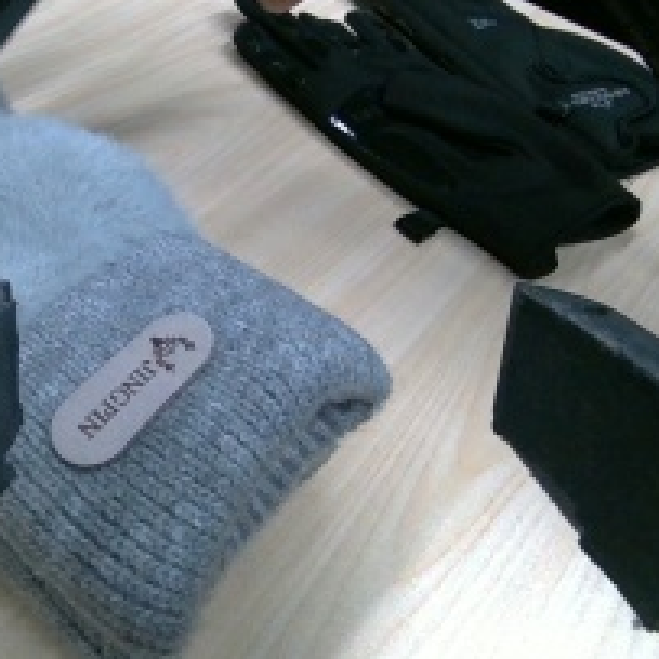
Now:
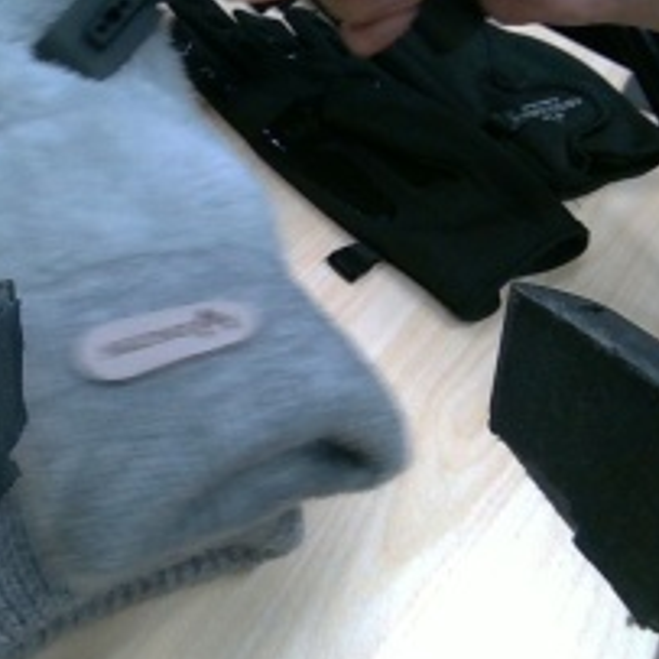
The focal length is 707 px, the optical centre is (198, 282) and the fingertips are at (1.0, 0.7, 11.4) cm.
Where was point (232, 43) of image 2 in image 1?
[300, 41]
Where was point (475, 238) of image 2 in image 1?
[531, 206]
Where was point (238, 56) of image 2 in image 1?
[305, 52]
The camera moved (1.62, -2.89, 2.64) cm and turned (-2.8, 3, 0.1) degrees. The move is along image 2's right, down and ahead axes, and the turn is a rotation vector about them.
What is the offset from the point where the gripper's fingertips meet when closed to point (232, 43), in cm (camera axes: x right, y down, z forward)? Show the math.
Same point in image 1: (300, 41)
Lens distortion: small
With the camera's turn undone = (300, 41) rotated by (2.8, -3, -0.1) degrees = (263, 3)
Parallax in y = 3 - 43 = -40 px
Pixels from centre = 3 - 282 = -279 px
Depth = (focal length * move down - pixels from centre * move ahead) / parallax = (707 * (-2.89) - (-279) * 2.64) / (-40) = (-2043.23 - (-736.56)) / (-40) = -1306.67 / (-40) = 32.7 cm
Right of the camera = (x - centre x) * depth / focal length = (232 - 198) * 32.7 / 707 = 1.6 cm
Down from the camera = (y - centre y) * depth / focal length = (43 - 282) * 32.7 / 707 = -11.1 cm
Offset = (right, down, depth) - fingertips = (1.6, -11.1, 32.7) - (1.0, 0.7, 11.4) = (0.6, -11.8, 21.3) cm
Between the fingers? no
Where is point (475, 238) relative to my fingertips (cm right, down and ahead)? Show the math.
Same point in image 1: (531, 206)
Lens distortion: small
With the camera's turn undone = (531, 206) rotated by (2.8, -3, -0.1) degrees = (489, 172)
Parallax in y = 172 - 238 = -66 px
Pixels from centre = 172 - 282 = -110 px
Depth = (focal length * move down - pixels from centre * move ahead) / parallax = (707 * (-2.89) - (-110) * 2.64) / (-66) = (-2043.23 - (-290.4)) / (-66) = -1752.83 / (-66) = 26.6 cm
Right of the camera = (x - centre x) * depth / focal length = (475 - 198) * 26.6 / 707 = 10.4 cm
Down from the camera = (y - centre y) * depth / focal length = (238 - 282) * 26.6 / 707 = -1.7 cm
Offset = (right, down, depth) - fingertips = (10.4, -1.7, 26.6) - (1.0, 0.7, 11.4) = (9.4, -2.4, 15.2) cm
Between the fingers? no
